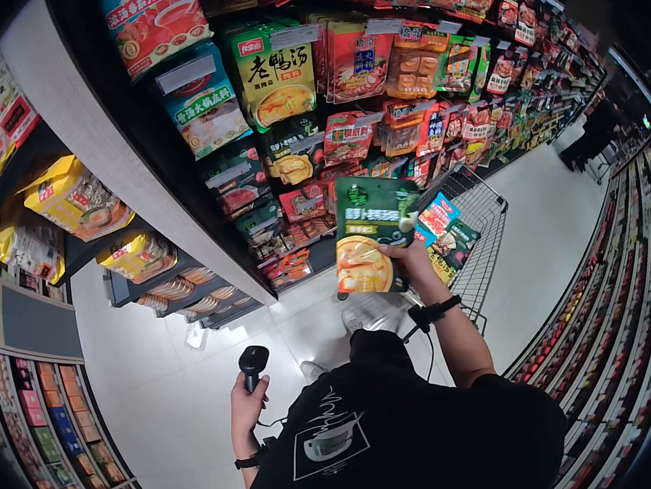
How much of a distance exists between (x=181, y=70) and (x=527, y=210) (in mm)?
2585

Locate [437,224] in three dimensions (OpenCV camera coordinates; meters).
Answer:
(0.597, -0.108, 1.233)

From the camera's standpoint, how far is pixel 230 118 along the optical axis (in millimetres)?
487

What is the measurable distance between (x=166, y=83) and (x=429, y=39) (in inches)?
26.97

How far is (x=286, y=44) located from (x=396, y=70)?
17.57 inches

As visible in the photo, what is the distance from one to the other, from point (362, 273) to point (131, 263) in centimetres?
60.0

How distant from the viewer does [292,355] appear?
56.62 inches

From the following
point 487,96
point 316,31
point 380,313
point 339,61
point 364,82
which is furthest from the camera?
point 380,313

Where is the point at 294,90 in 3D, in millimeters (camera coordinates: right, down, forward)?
(-76, -379, 529)

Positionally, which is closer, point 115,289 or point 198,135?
point 198,135

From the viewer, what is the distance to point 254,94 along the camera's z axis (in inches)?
19.73

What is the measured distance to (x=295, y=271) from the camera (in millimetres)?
1482

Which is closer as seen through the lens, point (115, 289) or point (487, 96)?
point (115, 289)

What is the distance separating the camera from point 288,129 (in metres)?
0.67

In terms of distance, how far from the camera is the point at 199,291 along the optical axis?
0.94m

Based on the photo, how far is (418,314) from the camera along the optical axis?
51.9 centimetres

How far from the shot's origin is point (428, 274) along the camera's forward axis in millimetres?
491

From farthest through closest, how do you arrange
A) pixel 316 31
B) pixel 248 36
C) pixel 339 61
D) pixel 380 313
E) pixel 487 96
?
pixel 380 313 → pixel 487 96 → pixel 339 61 → pixel 248 36 → pixel 316 31

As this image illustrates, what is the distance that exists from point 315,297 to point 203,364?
3.089 feet

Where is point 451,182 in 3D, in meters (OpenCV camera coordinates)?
(0.714, -0.350, 1.251)

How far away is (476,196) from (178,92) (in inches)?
54.77

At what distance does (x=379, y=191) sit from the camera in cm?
52.3

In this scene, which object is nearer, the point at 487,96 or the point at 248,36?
the point at 248,36
